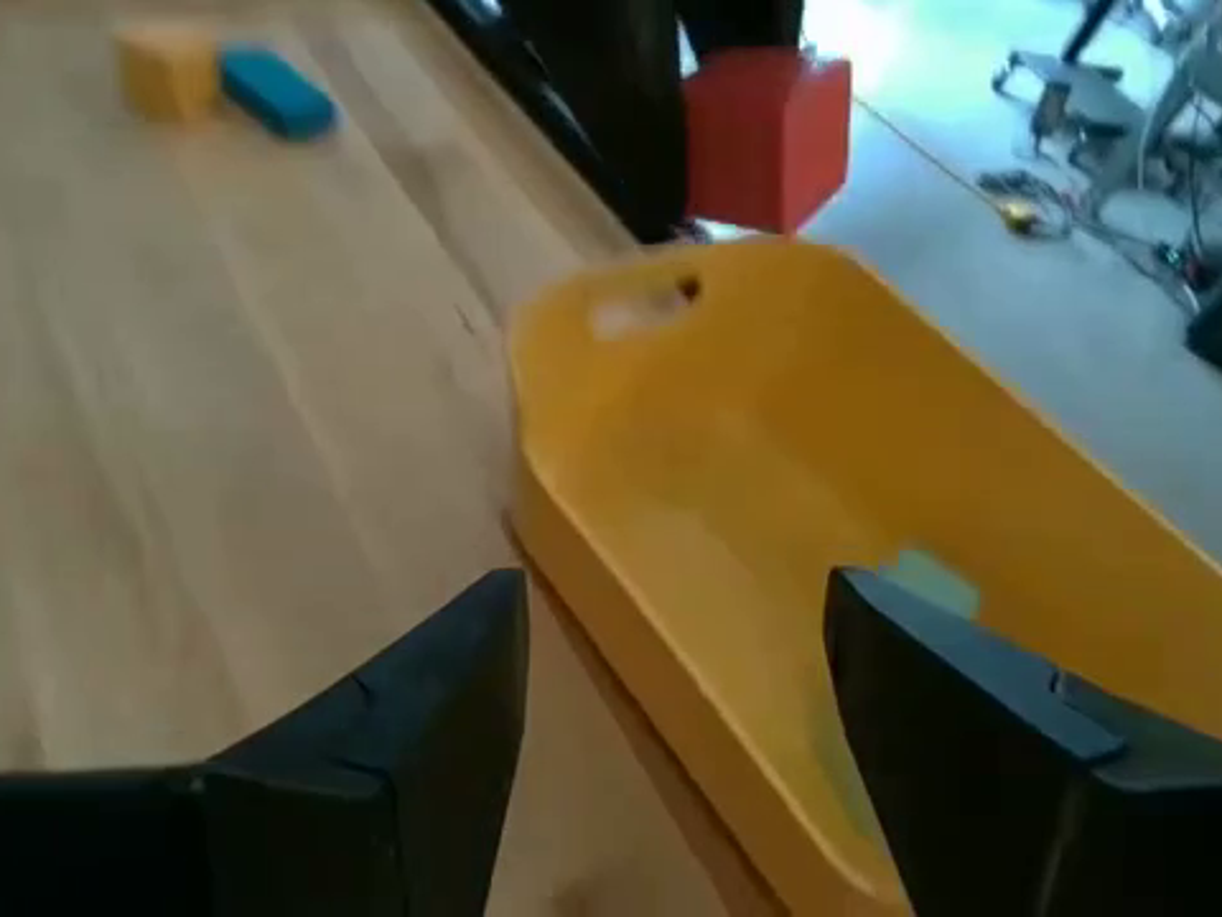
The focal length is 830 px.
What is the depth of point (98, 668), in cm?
21.6
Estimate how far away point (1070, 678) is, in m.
0.073
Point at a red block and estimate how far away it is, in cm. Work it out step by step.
Position in the image: (765, 92)
Edges: (767, 49), (767, 230)
Size in pixels = 230 − 49 = 181 px
Physical size ≈ 3.8 cm
Distance = focal length × physical size / size in pixels = 830 × 3.8 / 181 = 17.4 cm
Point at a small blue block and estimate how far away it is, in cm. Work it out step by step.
Position in the image: (273, 92)
Edges: (221, 51), (322, 132)
Size in pixels = √((322 − 221)² + (132 − 51)²) = 129 px
Physical size ≈ 6.3 cm
Distance = focal length × physical size / size in pixels = 830 × 6.3 / 129 = 40.5 cm
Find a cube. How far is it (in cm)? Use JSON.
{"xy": [166, 49], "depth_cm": 36.2}
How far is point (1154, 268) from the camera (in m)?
2.484
